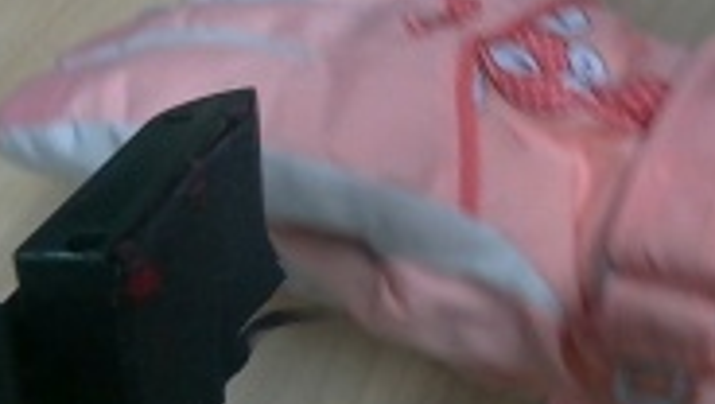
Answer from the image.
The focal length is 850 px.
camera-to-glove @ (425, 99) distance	6 inches
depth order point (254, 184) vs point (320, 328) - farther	Point (320, 328)
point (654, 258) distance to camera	5 inches
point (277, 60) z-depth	7 inches
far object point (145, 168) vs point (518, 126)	Point (518, 126)
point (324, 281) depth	7 inches
